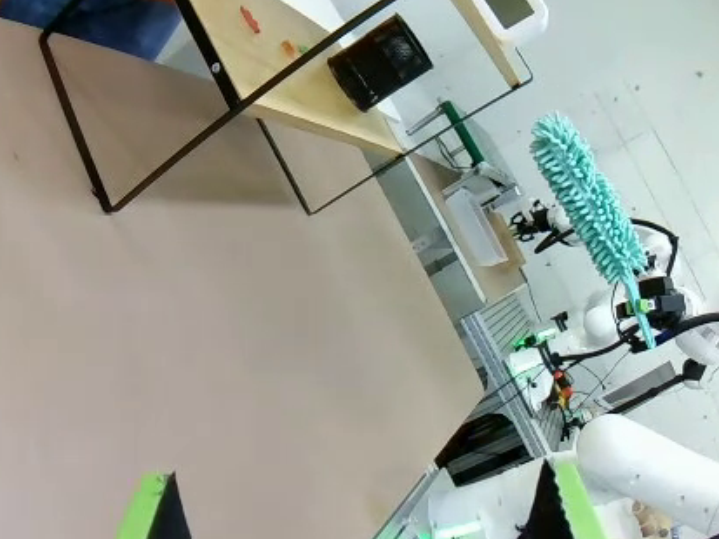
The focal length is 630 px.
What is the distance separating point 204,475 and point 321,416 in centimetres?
20.5

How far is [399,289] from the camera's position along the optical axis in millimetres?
1079

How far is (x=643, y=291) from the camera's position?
3.377ft

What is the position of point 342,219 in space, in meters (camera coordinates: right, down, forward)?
(-0.028, -0.081, 1.013)

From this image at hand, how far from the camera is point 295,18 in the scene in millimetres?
681

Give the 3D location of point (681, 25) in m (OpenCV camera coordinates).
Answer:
(1.938, -1.519, 3.285)

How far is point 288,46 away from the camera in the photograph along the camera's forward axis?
595 mm

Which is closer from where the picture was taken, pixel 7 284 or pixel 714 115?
pixel 7 284

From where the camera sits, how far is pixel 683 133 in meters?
3.324

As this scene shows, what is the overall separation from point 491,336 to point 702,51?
8.004 feet

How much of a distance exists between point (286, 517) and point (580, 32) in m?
3.803

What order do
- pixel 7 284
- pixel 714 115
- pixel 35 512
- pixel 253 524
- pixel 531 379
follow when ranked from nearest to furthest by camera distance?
pixel 35 512, pixel 7 284, pixel 253 524, pixel 531 379, pixel 714 115

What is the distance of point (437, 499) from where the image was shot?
3.408ft

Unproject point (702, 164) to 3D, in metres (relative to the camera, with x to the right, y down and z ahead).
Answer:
(1.996, -0.651, 3.277)

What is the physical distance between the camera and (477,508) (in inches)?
38.72

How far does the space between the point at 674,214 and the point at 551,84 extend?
109.3cm

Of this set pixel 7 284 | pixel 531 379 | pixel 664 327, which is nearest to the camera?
pixel 7 284

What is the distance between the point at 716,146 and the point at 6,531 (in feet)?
12.582

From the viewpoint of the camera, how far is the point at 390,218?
126.9 centimetres

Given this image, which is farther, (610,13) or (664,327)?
(610,13)

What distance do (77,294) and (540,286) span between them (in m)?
3.459

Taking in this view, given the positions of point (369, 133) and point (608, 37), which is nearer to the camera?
point (369, 133)

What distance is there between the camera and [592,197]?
87.2cm
